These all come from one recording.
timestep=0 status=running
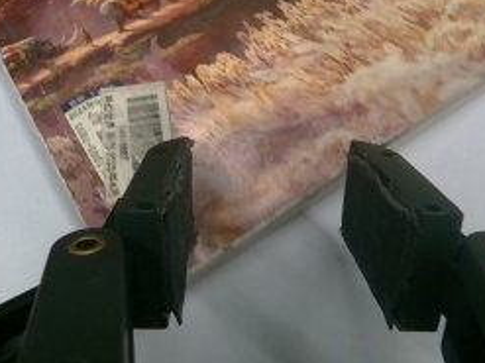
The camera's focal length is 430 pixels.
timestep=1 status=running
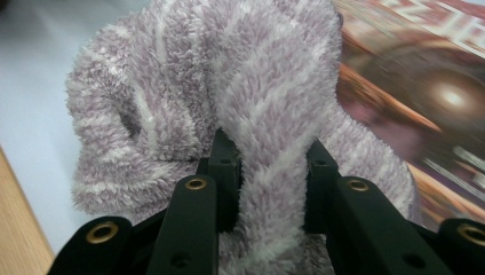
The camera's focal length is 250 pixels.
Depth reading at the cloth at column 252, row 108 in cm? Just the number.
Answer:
8.1
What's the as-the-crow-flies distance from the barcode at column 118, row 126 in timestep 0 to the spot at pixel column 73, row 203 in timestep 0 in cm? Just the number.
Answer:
2.3
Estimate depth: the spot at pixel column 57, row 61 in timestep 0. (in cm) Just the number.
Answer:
12.9
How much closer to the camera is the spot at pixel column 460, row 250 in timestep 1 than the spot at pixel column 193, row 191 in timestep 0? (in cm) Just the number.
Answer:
4.9
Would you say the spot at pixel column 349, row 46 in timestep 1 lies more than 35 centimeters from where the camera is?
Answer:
no
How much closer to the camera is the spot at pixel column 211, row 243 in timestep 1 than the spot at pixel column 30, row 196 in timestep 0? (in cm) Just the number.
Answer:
7.0
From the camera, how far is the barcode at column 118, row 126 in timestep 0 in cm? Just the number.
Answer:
11.1
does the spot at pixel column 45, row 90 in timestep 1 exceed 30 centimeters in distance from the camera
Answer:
no
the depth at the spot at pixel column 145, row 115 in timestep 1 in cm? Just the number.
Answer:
9.7
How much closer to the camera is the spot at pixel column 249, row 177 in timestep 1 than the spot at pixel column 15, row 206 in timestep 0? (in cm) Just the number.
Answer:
4.2
